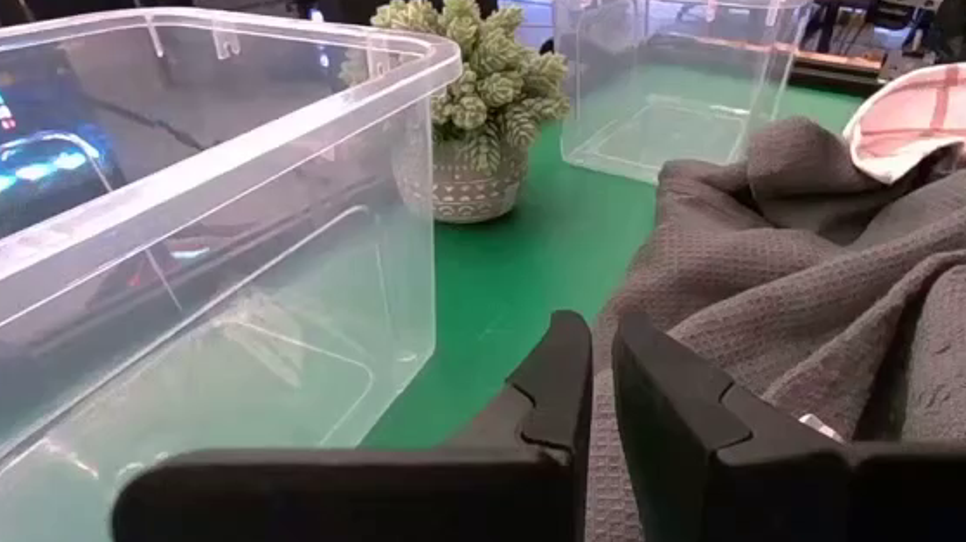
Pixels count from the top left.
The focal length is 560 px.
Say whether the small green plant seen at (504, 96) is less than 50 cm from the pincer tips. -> yes
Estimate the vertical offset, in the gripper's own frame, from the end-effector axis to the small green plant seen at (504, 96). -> 2.5 cm up
